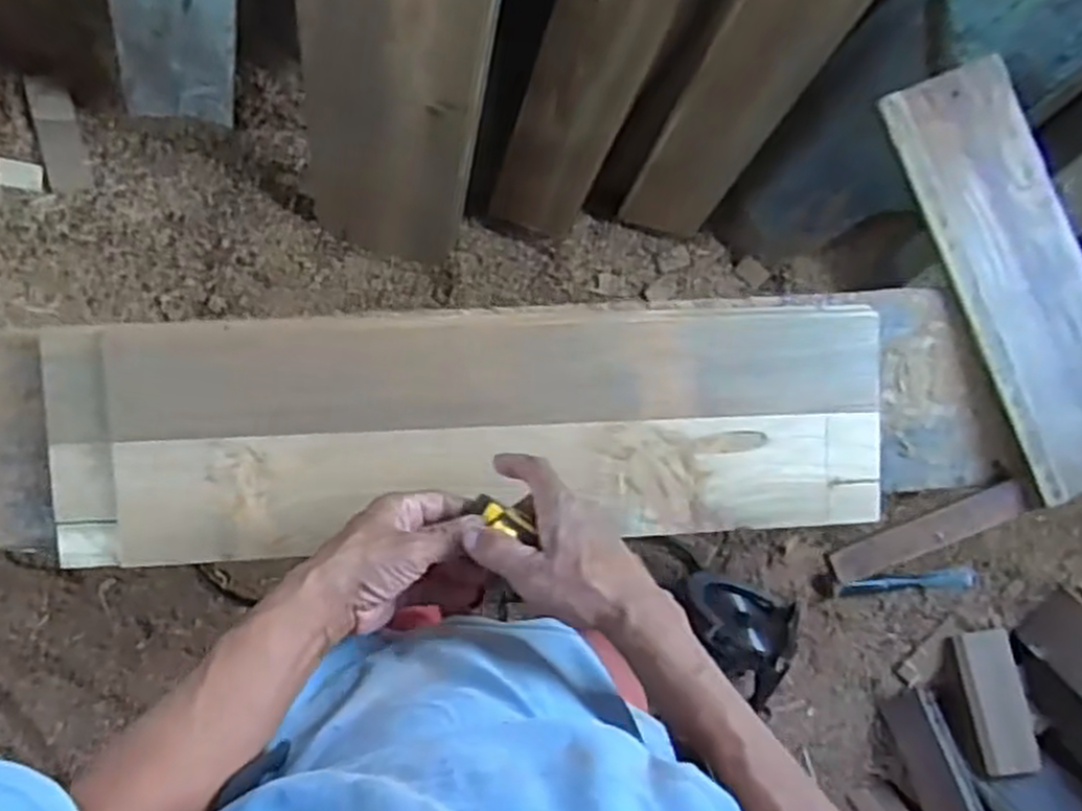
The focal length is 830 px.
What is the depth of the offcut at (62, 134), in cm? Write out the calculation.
Edges: (42, 77), (73, 191)
True size ≈ 14.3 cm
Size in pixels = √((73 - 42)² + (191 - 77)²) = 118 px
Distance from the camera = focal length · true size / size in pixels = 830 · 14.3 / 118 = 100.6 cm
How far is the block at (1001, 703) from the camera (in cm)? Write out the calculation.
Edges: (980, 630), (1019, 775)
True size ≈ 24.2 cm
Size in pixels = √((1019 - 980)² + (775 - 630)²) = 150 px
Distance from the camera = focal length · true size / size in pixels = 830 · 24.2 / 150 = 133.9 cm
